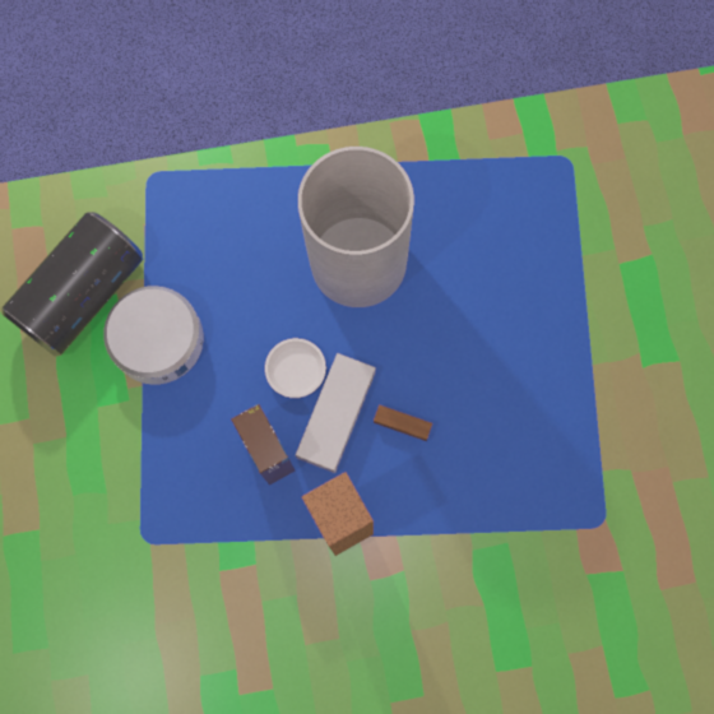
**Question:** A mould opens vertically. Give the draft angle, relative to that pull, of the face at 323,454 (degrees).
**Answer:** 90 deg

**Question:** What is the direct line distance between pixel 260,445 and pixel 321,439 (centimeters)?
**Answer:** 8 cm

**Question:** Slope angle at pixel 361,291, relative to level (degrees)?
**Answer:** 89 deg

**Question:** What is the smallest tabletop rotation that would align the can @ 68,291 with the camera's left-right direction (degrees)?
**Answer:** 52 deg

